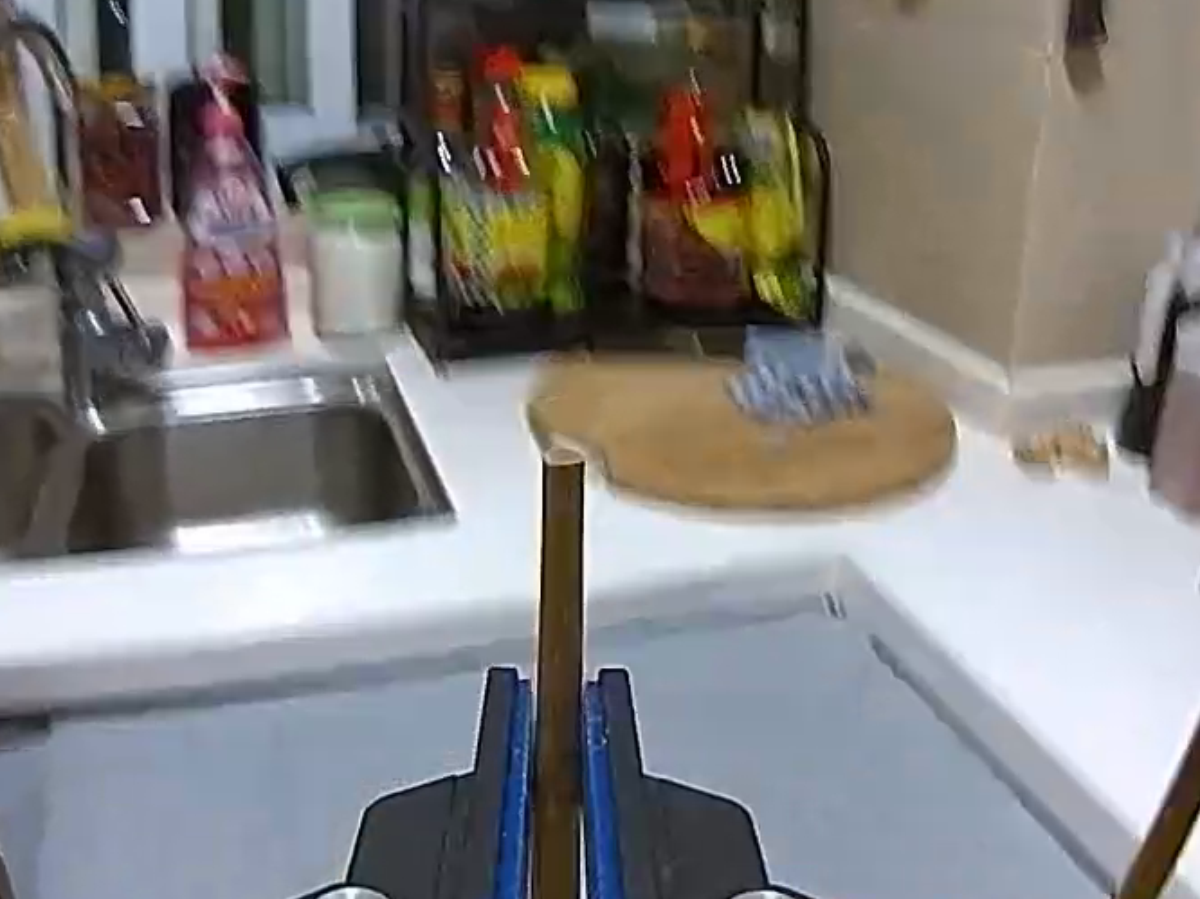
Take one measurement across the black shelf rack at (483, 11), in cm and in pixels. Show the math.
Real size ≈ 41.1 cm
Opposite edges: (409, 147), (827, 143)
Size in pixels = √((827 - 409)² + (147 - 143)²) = 418 px
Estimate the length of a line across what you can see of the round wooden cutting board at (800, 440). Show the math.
Real size ≈ 33.5 cm
Opposite edges: (531, 421), (953, 451)
Size in pixels = √((953 - 531)² + (451 - 421)²) = 423 px
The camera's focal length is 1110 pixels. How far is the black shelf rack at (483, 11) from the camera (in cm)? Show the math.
Distance = focal length × real size / size in pixels = 1110 × 41.1 / 418 = 109.1 cm
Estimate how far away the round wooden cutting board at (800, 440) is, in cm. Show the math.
Distance = focal length × real size / size in pixels = 1110 × 33.5 / 423 = 87.9 cm
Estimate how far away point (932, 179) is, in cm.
92.0
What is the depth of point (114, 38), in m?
1.09
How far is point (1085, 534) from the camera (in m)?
0.73
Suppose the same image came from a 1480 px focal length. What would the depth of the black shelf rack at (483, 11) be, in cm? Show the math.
Distance = focal length × real size / size in pixels = 1480 × 41.1 / 418 = 145.5 cm
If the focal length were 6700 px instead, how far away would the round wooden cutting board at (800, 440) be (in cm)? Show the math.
Distance = focal length × real size / size in pixels = 6700 × 33.5 / 423 = 530.6 cm
